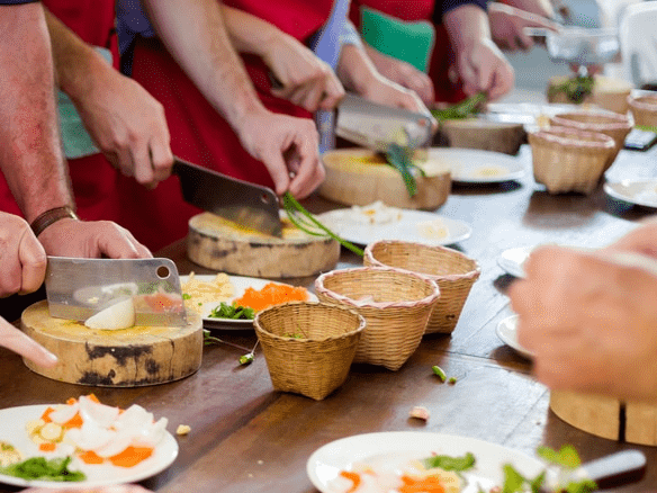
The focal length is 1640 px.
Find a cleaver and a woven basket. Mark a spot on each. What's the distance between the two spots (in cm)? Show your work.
Cleaver: at (115, 287), depth ≈ 200.7 cm
Woven basket: at (383, 310), depth ≈ 194.8 cm
Offset across the image ≈ 32.1 cm
Depth offset = 200.7 - 194.8 = 5.9 cm
Straight-line distance = √(offset across the image² + depth offset²) = √(32.1² + 5.9²) = 32.6 cm
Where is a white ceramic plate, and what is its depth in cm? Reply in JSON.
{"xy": [398, 456], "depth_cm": 168.5}
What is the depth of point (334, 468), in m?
1.65
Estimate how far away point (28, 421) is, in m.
1.77
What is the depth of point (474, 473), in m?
1.65
